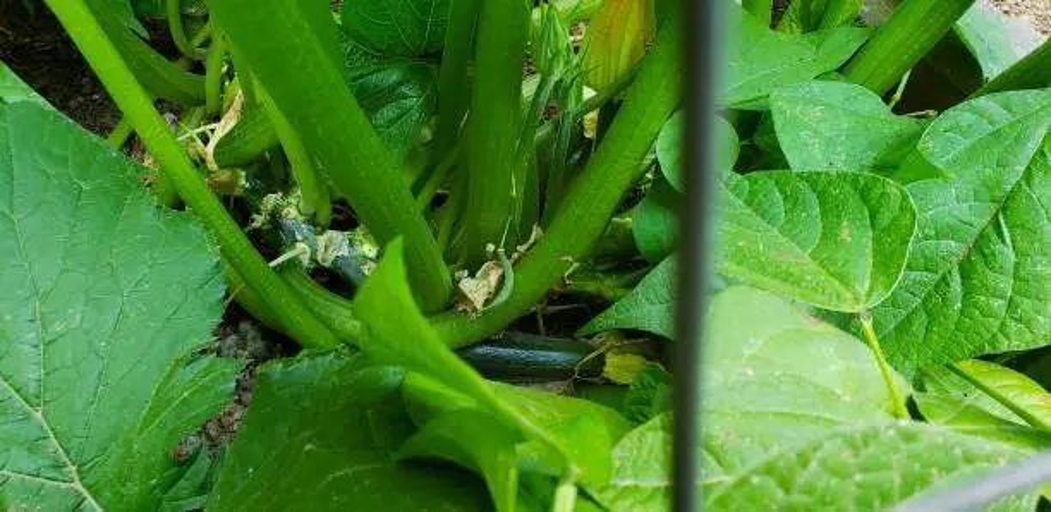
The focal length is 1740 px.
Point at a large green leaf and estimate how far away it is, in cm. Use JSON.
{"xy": [450, 370], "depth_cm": 80.4}
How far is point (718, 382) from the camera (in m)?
0.896
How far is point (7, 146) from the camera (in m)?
1.047
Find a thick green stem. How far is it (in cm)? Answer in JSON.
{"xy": [588, 193], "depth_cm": 115.1}
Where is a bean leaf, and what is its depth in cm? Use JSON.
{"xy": [816, 236], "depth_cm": 101.1}
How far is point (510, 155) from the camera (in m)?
1.150
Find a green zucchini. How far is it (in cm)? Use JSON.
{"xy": [533, 358], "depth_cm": 118.7}
